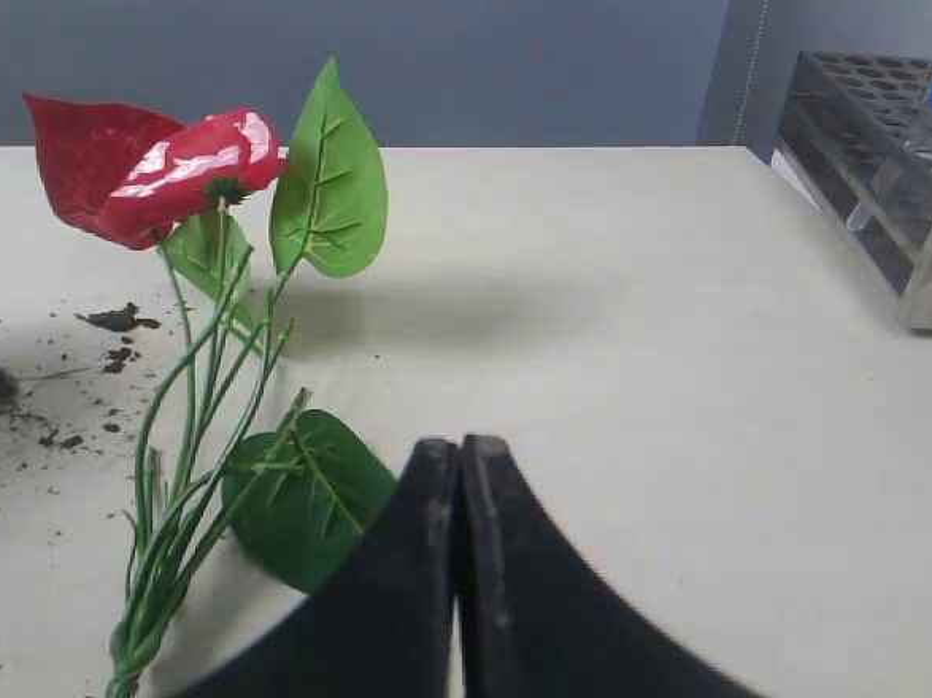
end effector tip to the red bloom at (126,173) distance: 39.4 centimetres
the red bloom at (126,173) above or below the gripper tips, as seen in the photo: above
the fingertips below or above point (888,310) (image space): below
